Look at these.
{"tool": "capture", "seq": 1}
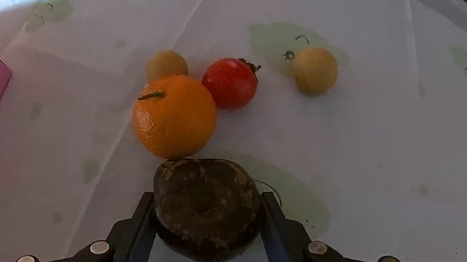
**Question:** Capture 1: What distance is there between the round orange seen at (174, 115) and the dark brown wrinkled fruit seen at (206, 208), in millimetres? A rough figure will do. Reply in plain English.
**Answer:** Roughly 40 mm.

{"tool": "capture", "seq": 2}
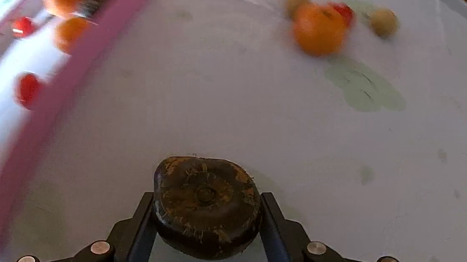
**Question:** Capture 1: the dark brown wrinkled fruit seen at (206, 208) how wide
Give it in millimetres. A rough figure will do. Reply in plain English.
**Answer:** Maybe 43 mm.

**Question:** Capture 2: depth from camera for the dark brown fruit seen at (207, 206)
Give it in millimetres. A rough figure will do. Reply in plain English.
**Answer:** The camera is 97 mm from the dark brown fruit seen at (207, 206).

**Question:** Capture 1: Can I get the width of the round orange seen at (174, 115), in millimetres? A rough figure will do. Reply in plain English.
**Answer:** It's about 38 mm across.

